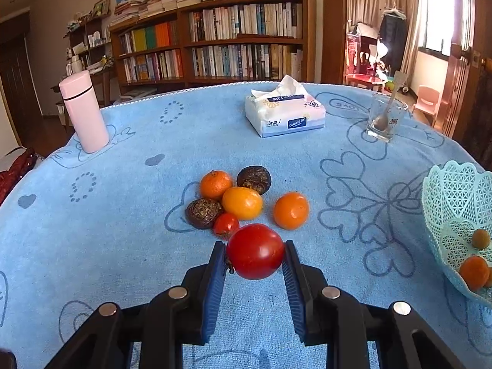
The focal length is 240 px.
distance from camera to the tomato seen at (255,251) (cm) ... 10.5
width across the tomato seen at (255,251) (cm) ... 2.7
